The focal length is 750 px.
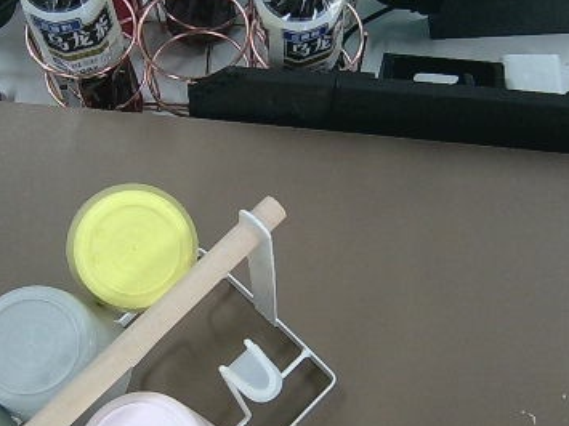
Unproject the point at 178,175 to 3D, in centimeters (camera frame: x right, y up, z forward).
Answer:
(-7.7, 2.7, 54.2)

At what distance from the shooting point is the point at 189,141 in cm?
55.3

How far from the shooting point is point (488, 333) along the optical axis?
1.645ft

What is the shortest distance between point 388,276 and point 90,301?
0.743 ft

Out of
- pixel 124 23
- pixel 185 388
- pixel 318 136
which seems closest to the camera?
pixel 185 388

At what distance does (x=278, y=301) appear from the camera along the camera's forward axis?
20.00 inches

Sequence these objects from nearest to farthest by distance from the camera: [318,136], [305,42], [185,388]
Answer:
[185,388]
[305,42]
[318,136]

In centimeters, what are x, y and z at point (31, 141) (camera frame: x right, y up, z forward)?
(-18.8, 5.3, 55.0)

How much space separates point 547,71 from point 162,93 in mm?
340

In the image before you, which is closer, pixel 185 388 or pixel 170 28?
pixel 185 388

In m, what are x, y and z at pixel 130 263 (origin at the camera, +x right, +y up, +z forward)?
(-0.074, -0.024, 0.353)

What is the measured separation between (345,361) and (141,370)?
13.6 cm

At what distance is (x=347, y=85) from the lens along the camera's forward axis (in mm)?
519

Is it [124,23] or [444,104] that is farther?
[124,23]

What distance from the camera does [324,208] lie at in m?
0.535

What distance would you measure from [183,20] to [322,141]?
0.633 ft

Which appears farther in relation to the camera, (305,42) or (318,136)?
(318,136)

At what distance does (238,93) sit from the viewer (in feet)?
1.763

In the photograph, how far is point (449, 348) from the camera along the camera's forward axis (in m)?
0.497

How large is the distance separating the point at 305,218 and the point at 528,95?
17.3 centimetres

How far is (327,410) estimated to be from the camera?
0.479 meters

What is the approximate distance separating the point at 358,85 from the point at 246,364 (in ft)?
0.822

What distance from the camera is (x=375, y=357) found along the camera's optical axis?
0.494 meters
